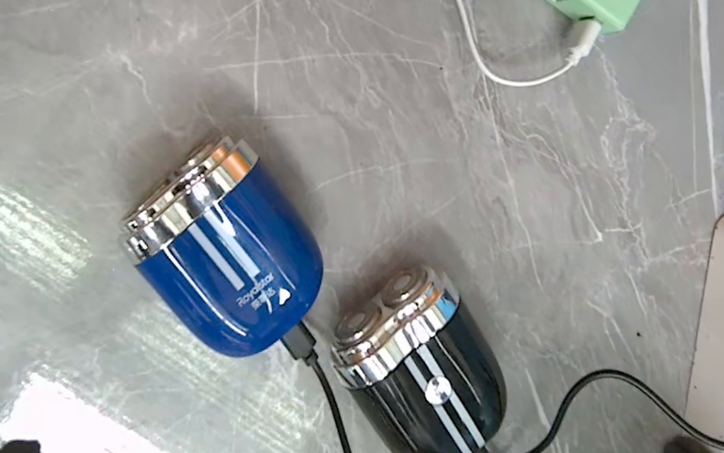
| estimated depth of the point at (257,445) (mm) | 276 |
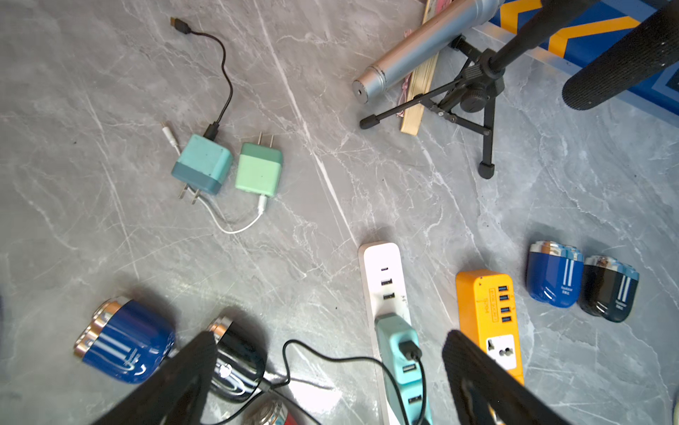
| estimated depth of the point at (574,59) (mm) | 358 |
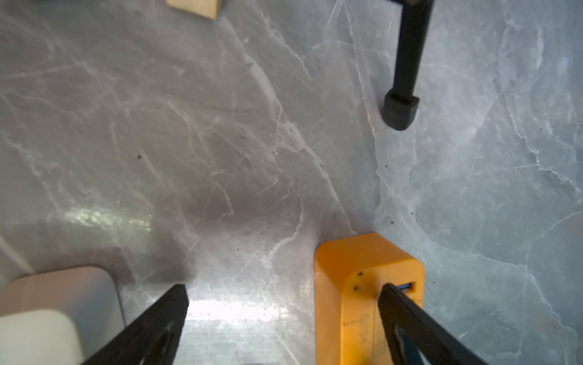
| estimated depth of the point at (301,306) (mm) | 125 |
